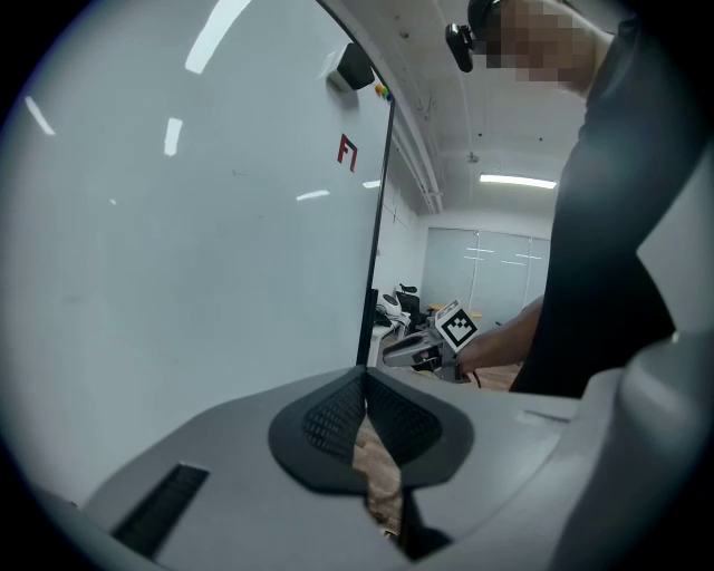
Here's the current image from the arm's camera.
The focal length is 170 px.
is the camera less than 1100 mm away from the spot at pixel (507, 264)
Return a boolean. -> false
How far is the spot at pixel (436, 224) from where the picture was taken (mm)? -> about 3409 mm
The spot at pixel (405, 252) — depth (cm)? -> about 317.8 cm
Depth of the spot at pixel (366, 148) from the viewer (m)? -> about 0.295 m
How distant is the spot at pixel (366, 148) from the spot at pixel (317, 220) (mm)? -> about 214 mm
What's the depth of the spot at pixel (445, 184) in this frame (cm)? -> about 310.2 cm
